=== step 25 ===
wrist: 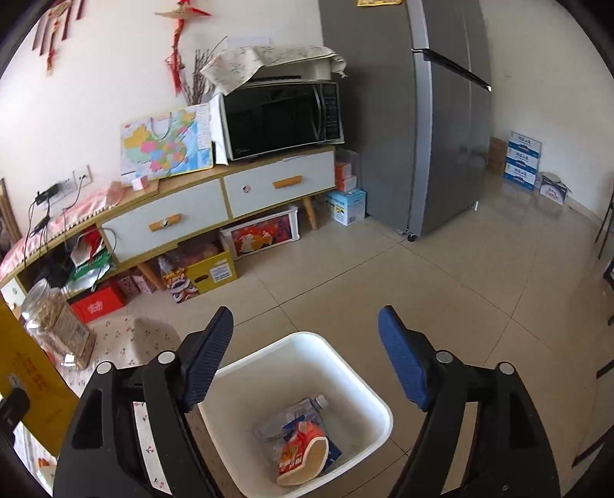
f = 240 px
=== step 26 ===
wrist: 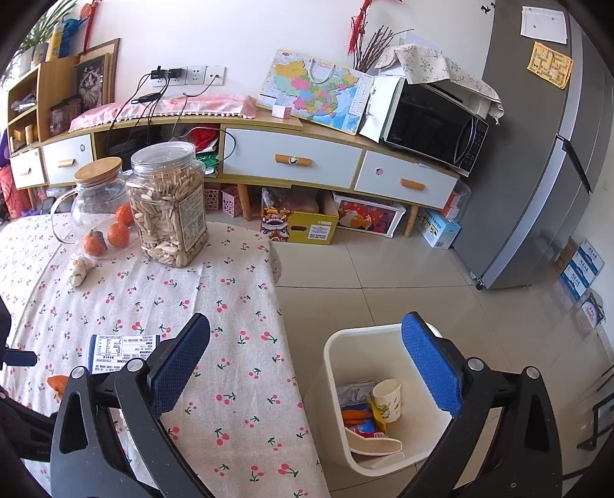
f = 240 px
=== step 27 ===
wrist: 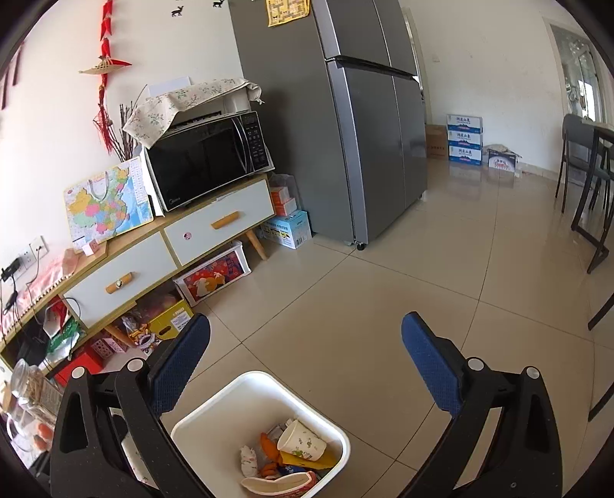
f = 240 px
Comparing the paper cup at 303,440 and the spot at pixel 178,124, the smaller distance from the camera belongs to the paper cup at 303,440.
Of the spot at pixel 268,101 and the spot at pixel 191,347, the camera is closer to the spot at pixel 191,347.
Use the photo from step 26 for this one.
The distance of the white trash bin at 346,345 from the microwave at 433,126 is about 79 cm.
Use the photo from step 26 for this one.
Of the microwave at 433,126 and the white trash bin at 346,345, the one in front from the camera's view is the white trash bin.
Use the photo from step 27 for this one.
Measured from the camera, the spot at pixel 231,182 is 84 cm away.
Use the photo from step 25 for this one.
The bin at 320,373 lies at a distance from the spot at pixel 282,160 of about 74 cm.
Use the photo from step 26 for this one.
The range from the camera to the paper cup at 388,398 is 37 cm.
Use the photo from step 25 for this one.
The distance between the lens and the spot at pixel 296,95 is 71 cm.
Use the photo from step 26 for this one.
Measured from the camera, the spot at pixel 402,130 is 68 cm away.
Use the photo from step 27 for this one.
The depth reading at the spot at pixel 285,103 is 90 cm.
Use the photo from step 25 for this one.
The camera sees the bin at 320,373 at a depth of 40 cm.
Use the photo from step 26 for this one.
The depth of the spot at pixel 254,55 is 70 cm.
